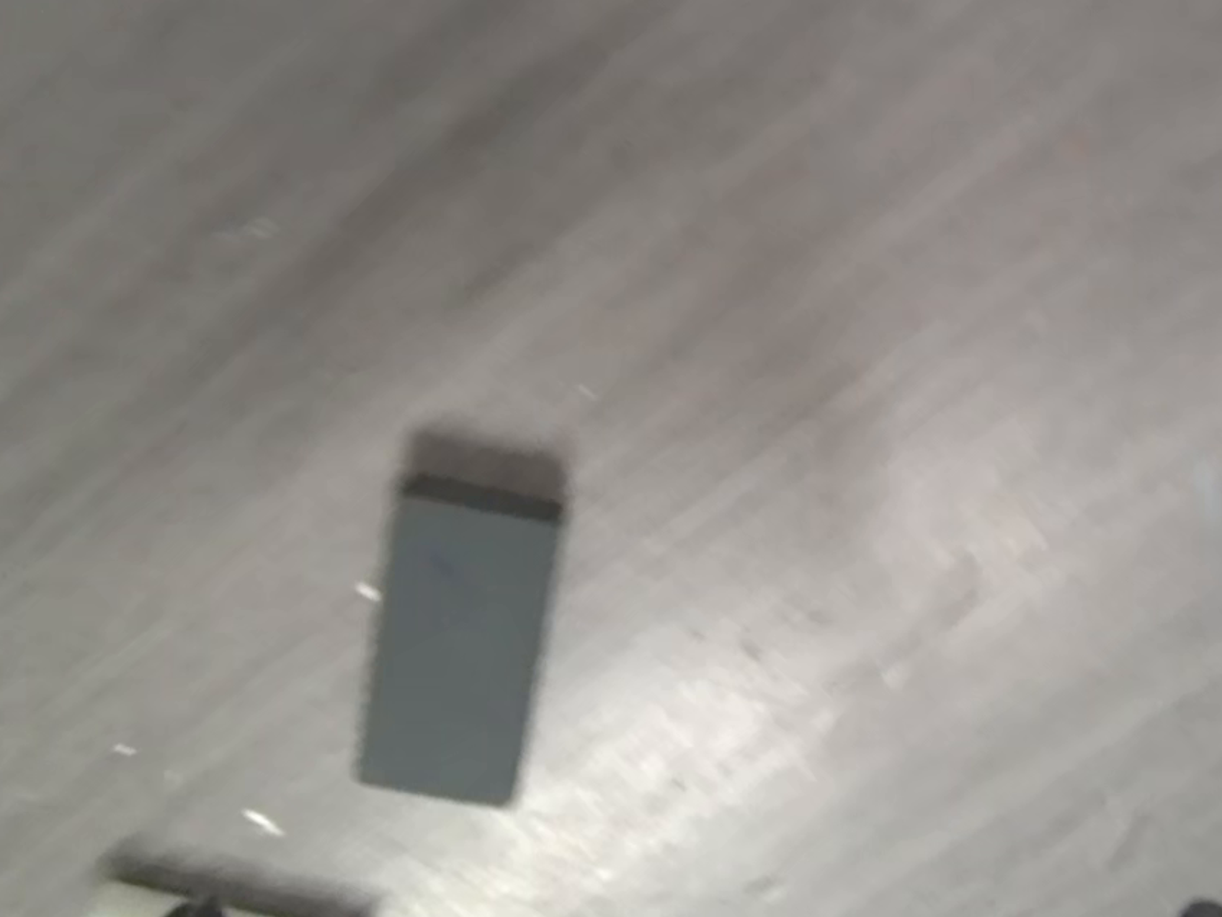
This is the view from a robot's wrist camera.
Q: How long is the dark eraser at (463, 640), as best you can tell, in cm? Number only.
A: 4.7
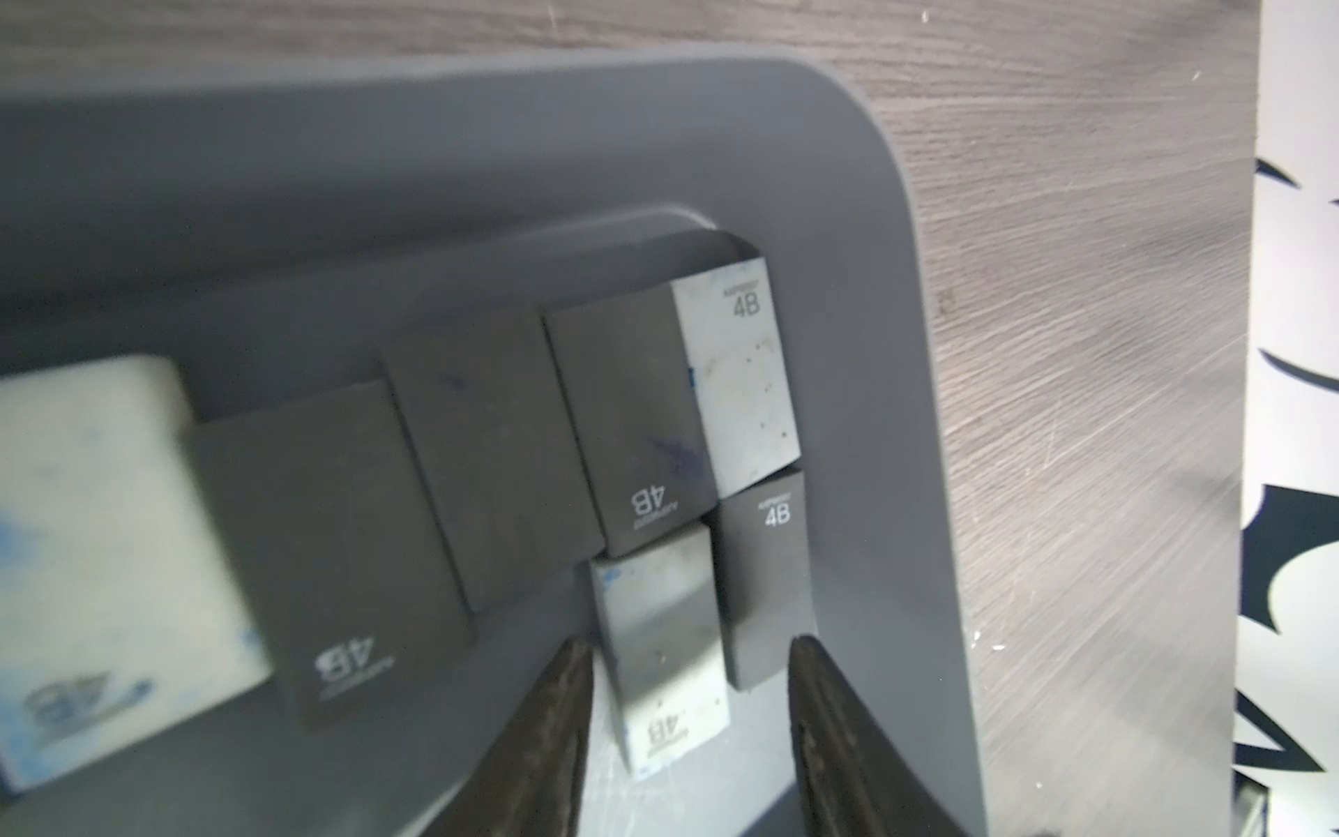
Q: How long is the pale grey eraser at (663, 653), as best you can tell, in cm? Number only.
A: 4.2
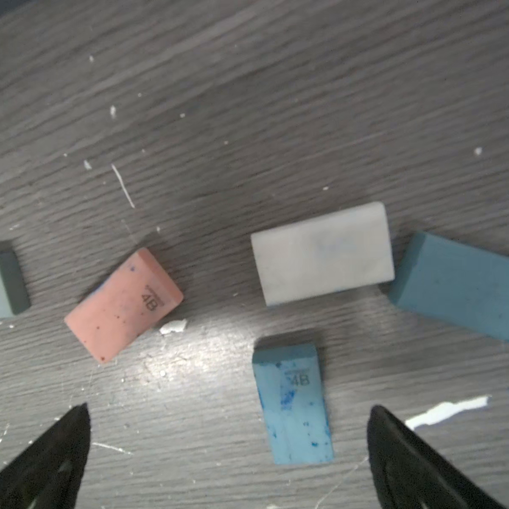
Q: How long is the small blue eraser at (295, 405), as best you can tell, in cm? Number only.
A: 4.6
